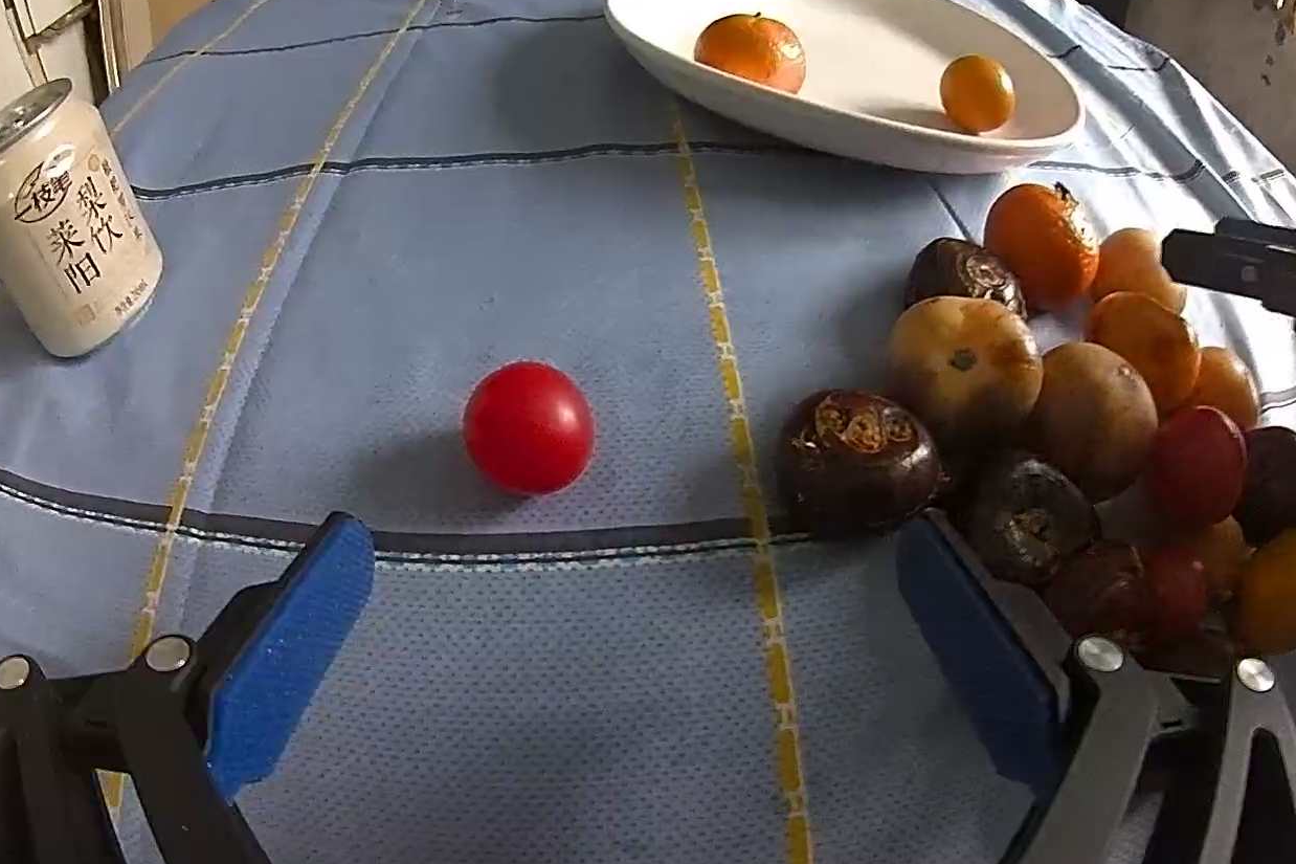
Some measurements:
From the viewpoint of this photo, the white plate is 35.1 centimeters away.
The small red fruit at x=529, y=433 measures 3.0 centimeters across.
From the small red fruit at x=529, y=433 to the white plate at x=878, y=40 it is 34.4 centimeters.
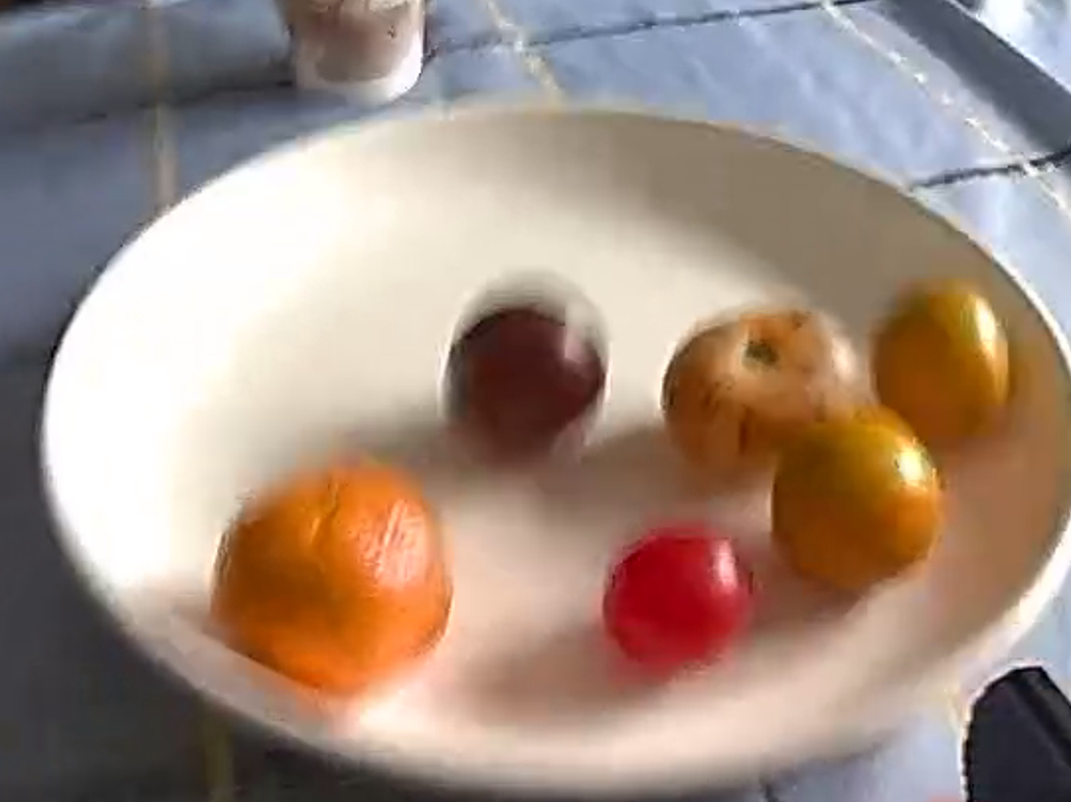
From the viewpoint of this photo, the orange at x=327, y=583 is 22.2 centimeters away.
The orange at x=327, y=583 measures 4.7 centimeters across.
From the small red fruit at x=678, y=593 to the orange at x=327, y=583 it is 6.9 centimeters.
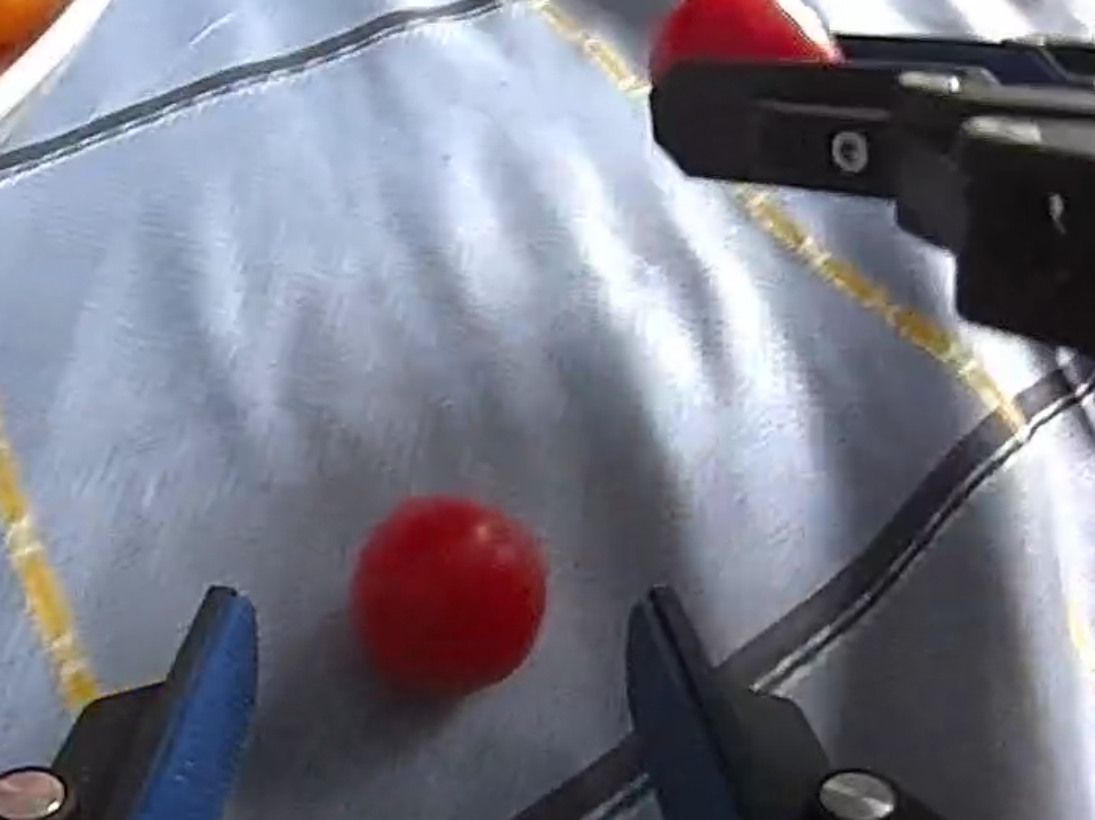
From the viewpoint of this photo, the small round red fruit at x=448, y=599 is 11.9 centimeters away.
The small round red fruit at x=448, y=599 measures 2.5 centimeters across.
